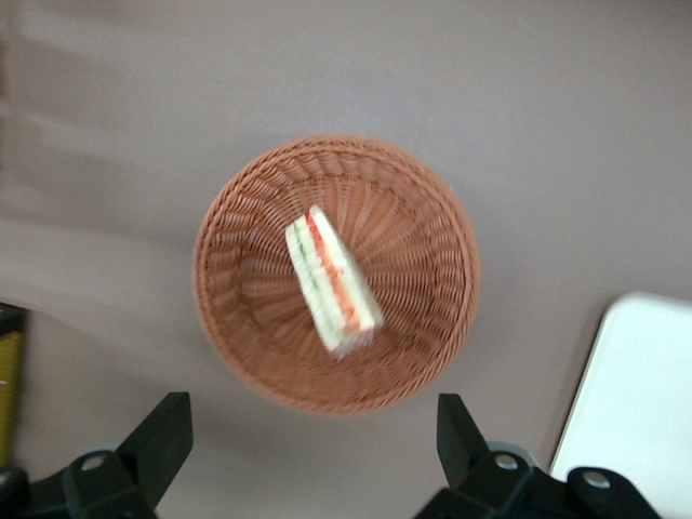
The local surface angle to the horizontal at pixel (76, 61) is 0 degrees.
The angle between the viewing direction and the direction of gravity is 10 degrees.
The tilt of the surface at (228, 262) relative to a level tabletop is 59 degrees.
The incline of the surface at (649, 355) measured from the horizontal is 1 degree.
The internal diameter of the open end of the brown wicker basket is 27.4 centimeters.
